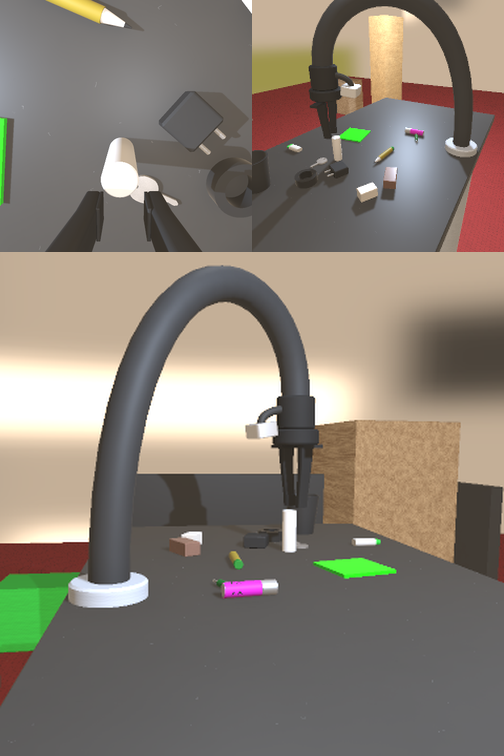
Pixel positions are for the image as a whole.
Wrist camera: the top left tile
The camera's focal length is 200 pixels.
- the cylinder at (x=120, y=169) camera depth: 0.124 m
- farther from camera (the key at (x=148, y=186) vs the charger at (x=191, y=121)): the key
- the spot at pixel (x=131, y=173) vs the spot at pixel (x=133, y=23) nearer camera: the spot at pixel (x=131, y=173)
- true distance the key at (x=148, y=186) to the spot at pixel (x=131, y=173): 0.080 m
